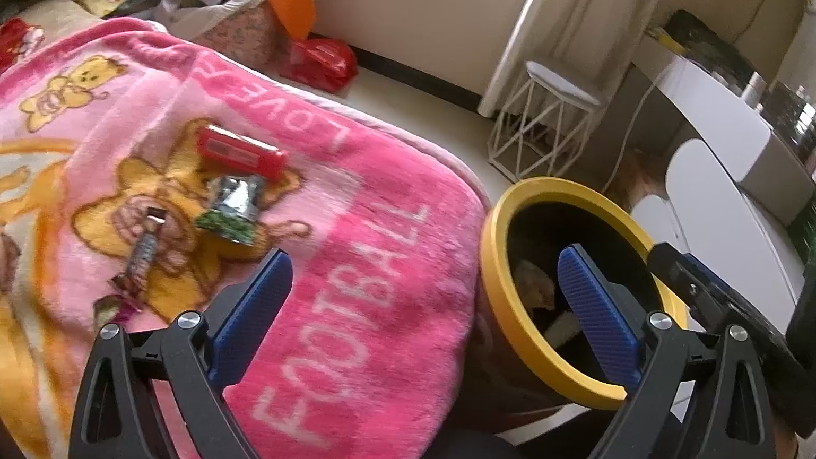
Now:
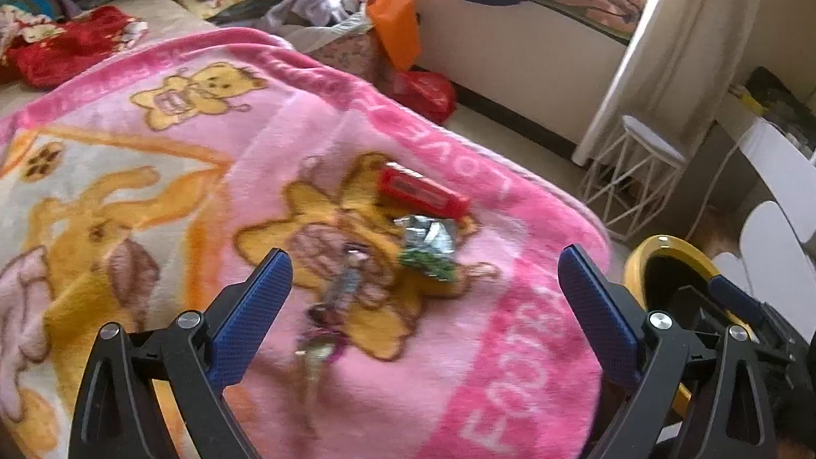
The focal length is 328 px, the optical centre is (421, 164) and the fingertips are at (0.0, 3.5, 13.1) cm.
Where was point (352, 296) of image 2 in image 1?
[150, 263]
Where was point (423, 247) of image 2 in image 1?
[218, 207]
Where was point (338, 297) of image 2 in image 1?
[134, 264]
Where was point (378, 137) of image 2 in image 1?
[207, 102]
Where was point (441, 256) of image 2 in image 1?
[235, 215]
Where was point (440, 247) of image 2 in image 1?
[237, 205]
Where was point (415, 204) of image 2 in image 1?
[229, 164]
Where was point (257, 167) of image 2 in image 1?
[95, 149]
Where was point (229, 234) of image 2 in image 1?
[67, 215]
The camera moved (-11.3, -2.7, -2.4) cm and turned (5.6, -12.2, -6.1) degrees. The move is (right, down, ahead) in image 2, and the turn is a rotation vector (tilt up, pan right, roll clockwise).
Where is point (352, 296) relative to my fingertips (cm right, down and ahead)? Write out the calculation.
Match in image 1: (150, 263)
Lens distortion: too large to triangulate
Depth by eye ≈ 21.9 cm
Right of the camera ≈ -5.0 cm
Down from the camera ≈ 9.6 cm
Offset = (right, down, depth) − fingertips = (-5.0, 9.6, 21.9) − (0.0, 3.5, 13.1) = (-5.0, 6.1, 8.8) cm
Would closing now pinch that exact spot? no
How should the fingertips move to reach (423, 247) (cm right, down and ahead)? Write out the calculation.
Match in image 1: (218, 207)
Lens distortion: too large to triangulate
Depth by eye ≈ 26.8 cm
Right of the camera = (x − centre x) × depth / focal length = (423 − 421) × 26.8 / 328 = 0.2 cm
Down from the camera = (y − centre y) × depth / focal length = (247 − 164) × 26.8 / 328 = 6.8 cm
Offset = (right, down, depth) − fingertips = (0.2, 6.8, 26.8) − (0.0, 3.5, 13.1) = (0.2, 3.3, 13.7) cm
Would closing now pinch that exact spot? no
